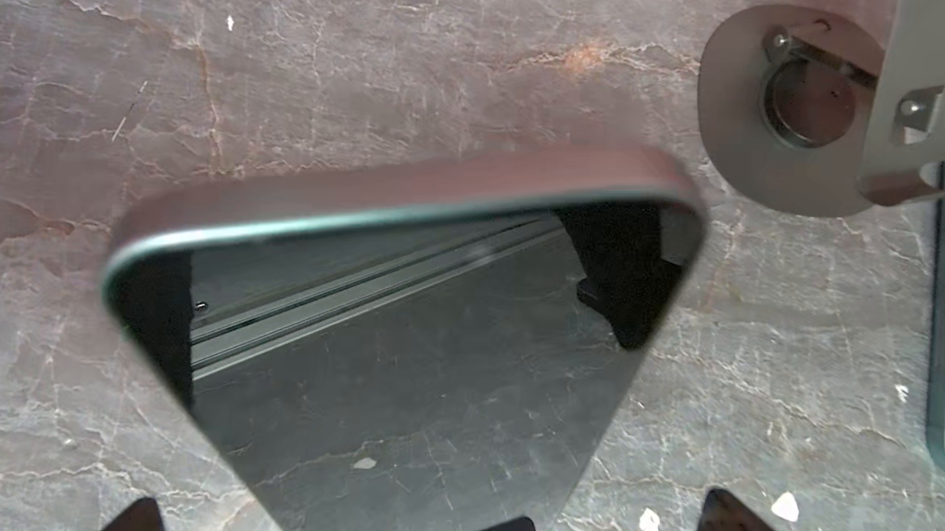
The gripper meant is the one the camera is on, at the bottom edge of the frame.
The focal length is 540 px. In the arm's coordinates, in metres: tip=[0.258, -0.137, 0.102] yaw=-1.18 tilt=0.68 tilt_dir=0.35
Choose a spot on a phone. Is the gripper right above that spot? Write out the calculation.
Phone: at (392, 328)
Going straight down, the gripper lands at: (424, 493)
Gap right in the image ≈ -0.005 m
Gap up in the image ≈ 0.031 m
Image right, in the arm's axes = (cos(yaw), sin(yaw)) = (cos(-1.18), sin(-1.18)) = (0.381, -0.925)
Image up, in the arm's axes = (-sin(yaw), cos(yaw)) = (0.925, 0.381)
Move = gap right · image right + gap up · image up = -0.005 · (0.381, -0.925) + 0.031 · (0.925, 0.381) = (0.027, 0.016) m
New position = tip + move = (0.258, -0.137) + (0.027, 0.016) = (0.285, -0.121) m
Distance to move = √(0.027² + 0.016²) = 0.031 m
Lined up (within 0.02 m)? 0.031 ≥ 0.02, so no
